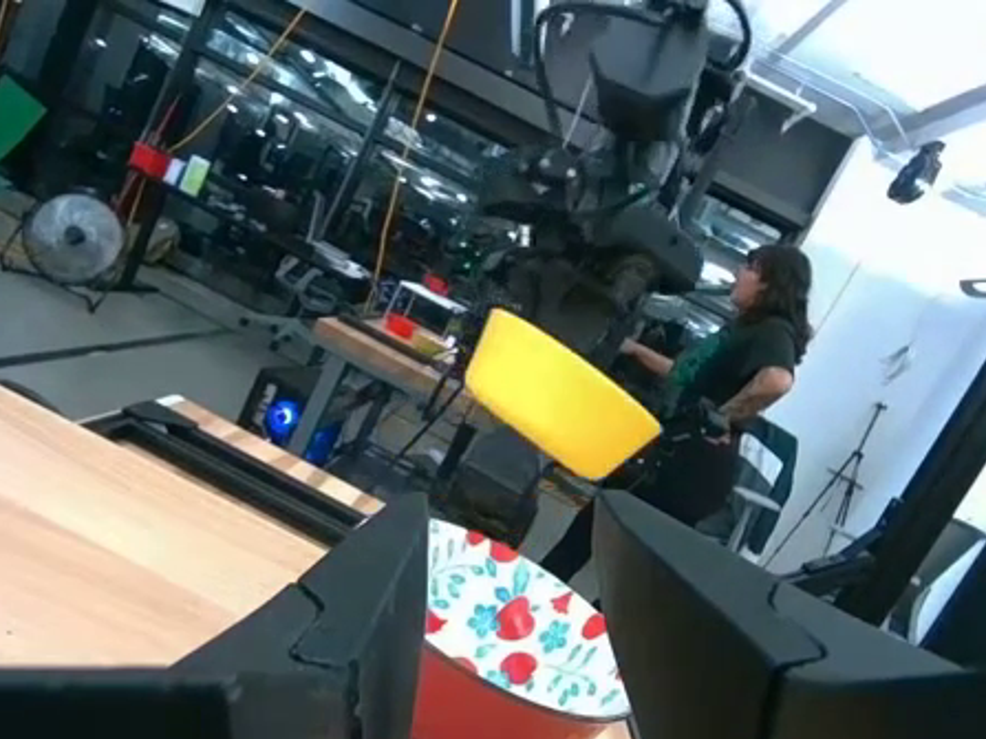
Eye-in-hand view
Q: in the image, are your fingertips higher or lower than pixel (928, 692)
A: higher
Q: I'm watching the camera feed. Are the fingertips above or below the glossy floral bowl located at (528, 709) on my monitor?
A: above
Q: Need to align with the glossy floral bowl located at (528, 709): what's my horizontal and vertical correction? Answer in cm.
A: 1.3 right, then 10.4 down
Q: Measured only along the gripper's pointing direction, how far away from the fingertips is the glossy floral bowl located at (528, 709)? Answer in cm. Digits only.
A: 7.4
